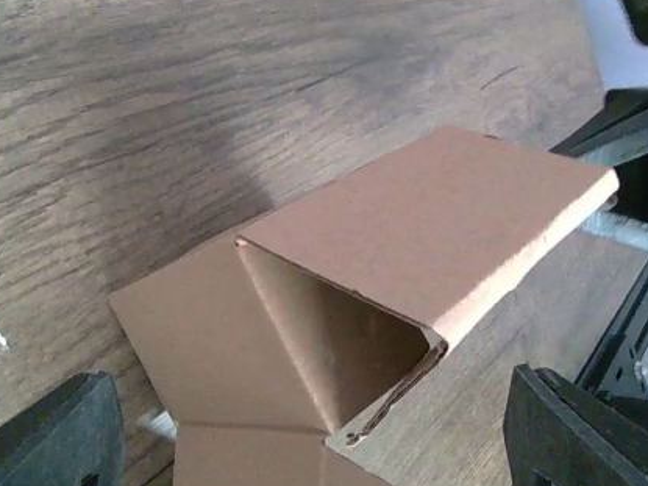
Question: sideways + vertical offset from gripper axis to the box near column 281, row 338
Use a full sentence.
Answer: The in-plane displacement from the gripper axis to the box near column 281, row 338 amounts to 0.009 m to the left and 0.043 m down.

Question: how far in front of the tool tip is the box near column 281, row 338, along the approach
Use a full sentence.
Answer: The gripper's remaining advance to be level with the box near column 281, row 338 is 0.069 m.

